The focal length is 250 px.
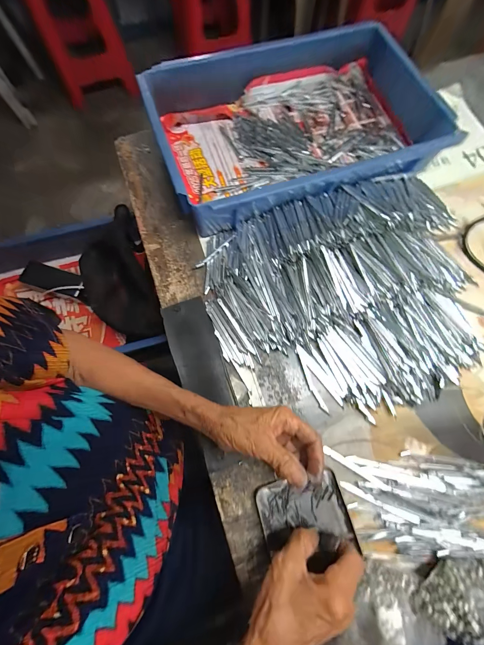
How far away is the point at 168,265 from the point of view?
38.5cm

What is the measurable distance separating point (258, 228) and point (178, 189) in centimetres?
12.2

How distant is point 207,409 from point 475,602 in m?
0.303

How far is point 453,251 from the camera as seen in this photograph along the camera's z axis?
0.407 metres

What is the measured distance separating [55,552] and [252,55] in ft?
2.241

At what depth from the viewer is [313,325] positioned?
0.336m

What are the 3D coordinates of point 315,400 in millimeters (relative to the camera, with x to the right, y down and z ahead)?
(96, 102, 332)

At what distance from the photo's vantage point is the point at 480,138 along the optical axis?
48.9cm

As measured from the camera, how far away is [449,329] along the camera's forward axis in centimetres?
35.1

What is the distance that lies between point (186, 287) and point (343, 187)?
27.9cm

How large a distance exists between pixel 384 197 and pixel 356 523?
1.424 feet

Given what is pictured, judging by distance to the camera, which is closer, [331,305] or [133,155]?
[331,305]

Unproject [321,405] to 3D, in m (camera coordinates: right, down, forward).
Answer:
(0.102, 0.106, 0.327)

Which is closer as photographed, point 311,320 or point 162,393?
point 162,393

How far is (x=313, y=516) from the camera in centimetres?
29.1

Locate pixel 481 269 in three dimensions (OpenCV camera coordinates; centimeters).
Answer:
(37.5, -8.2, 39.9)

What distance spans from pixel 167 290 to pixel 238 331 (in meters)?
0.123

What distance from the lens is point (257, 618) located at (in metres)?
0.204

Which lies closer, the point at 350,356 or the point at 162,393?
the point at 162,393

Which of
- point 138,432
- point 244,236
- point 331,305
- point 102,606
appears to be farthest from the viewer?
point 244,236

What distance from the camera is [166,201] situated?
42.4cm

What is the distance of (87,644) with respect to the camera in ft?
0.616

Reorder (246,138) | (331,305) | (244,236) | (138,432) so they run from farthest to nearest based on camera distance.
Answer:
(246,138) → (244,236) → (331,305) → (138,432)
